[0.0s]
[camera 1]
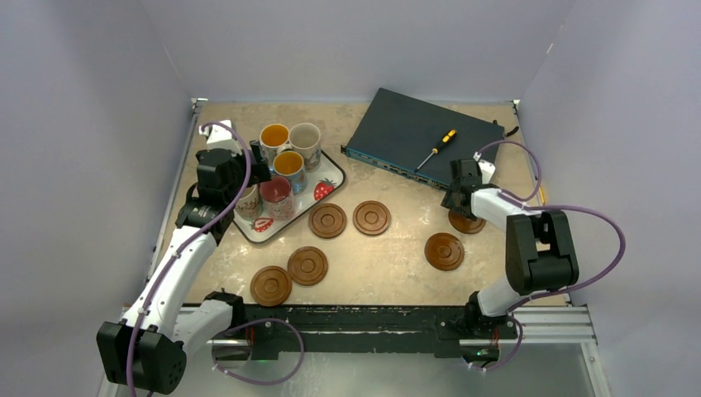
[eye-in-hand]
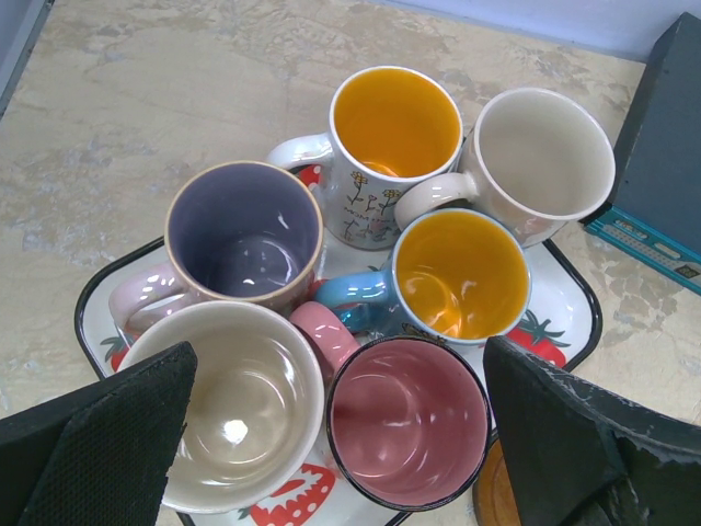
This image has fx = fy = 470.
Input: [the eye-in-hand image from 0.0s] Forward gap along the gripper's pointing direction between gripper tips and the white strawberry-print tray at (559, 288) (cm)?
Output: 18.0 cm
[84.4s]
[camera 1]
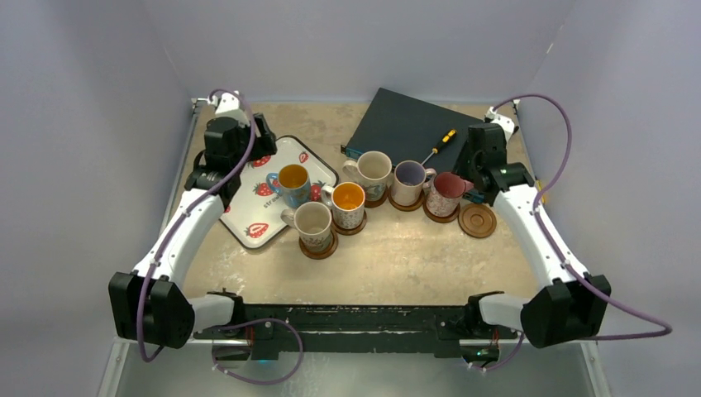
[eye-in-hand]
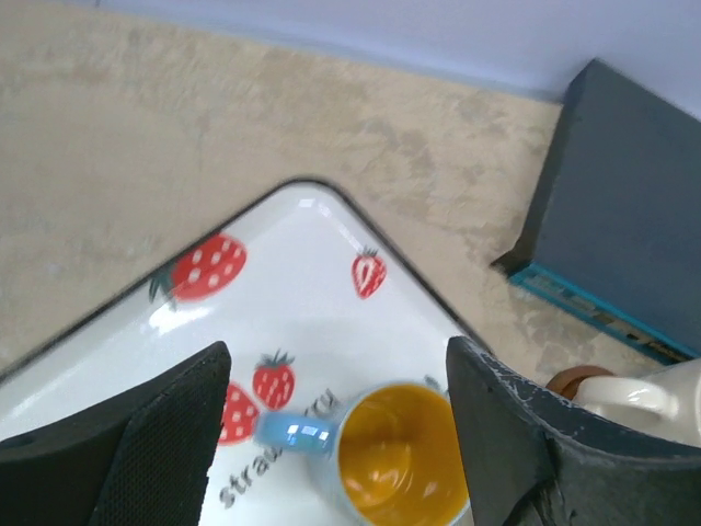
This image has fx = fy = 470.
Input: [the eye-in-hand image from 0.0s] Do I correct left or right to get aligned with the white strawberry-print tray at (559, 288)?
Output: right
